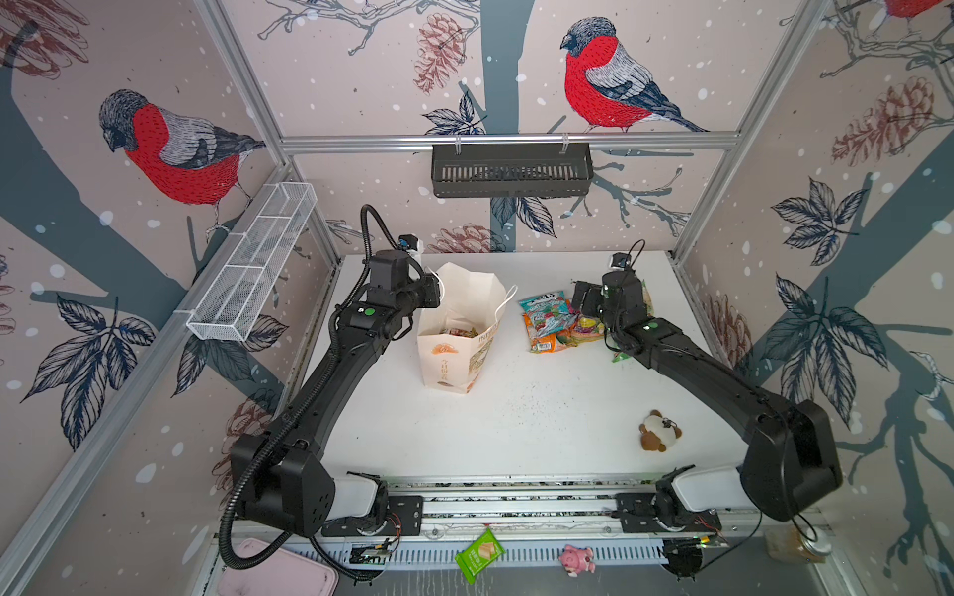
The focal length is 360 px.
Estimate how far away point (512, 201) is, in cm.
112.2
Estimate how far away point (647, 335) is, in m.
0.604
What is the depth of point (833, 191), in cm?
68.7
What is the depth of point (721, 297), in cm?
103.9
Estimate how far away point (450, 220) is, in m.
1.173
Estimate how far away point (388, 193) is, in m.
1.088
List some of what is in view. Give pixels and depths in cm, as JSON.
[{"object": "black hanging metal shelf", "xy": [464, 170], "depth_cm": 95.8}, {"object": "aluminium horizontal frame bar", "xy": [547, 138], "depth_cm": 94.4}]
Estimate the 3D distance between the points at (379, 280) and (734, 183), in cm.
100.1
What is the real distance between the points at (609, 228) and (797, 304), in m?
0.549
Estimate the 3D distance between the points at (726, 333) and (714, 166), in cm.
47.4
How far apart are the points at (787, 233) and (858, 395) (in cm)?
34.3
